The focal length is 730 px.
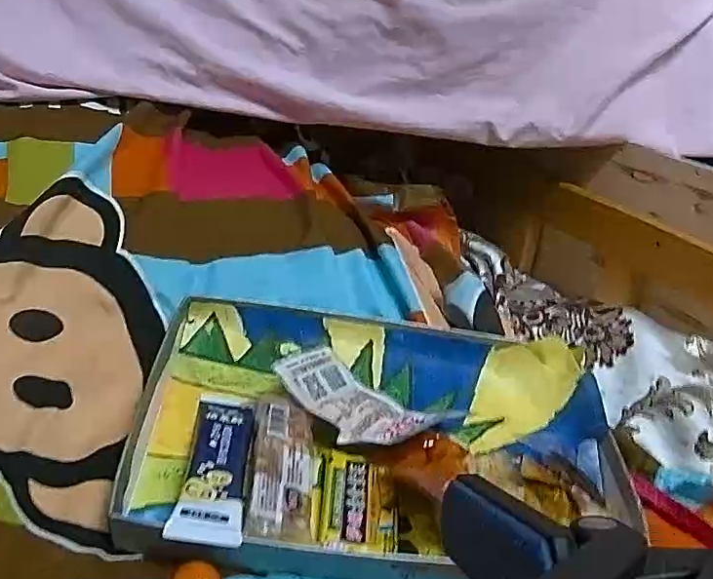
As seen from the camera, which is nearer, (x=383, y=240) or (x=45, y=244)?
(x=45, y=244)

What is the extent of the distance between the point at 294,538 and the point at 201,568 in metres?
0.06

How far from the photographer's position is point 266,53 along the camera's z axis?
2.417ft

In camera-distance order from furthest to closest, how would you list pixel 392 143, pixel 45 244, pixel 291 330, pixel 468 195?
pixel 468 195, pixel 392 143, pixel 291 330, pixel 45 244

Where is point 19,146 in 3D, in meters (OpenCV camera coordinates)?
(-0.312, -0.138, 0.618)

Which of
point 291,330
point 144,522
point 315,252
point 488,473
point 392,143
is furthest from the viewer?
point 392,143

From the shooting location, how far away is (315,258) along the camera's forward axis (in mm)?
675

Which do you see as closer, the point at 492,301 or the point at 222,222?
the point at 222,222

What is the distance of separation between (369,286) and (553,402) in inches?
8.00

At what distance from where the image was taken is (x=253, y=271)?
0.65 m

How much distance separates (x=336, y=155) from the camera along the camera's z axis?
0.87 m

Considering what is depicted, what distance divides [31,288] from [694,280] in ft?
2.02

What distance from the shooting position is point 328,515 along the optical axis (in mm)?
454

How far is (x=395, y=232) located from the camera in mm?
773

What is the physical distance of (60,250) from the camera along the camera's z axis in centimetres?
56.8

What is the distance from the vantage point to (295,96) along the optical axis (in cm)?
74.7

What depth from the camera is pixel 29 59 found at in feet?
2.18

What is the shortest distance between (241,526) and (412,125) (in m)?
0.51

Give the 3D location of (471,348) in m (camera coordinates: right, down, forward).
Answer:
(0.103, 0.051, 0.635)

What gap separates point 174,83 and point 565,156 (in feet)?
1.58

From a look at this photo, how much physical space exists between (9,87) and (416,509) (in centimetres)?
56.0

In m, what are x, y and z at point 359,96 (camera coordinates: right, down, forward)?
(0.007, -0.209, 0.768)

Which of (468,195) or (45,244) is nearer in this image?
(45,244)
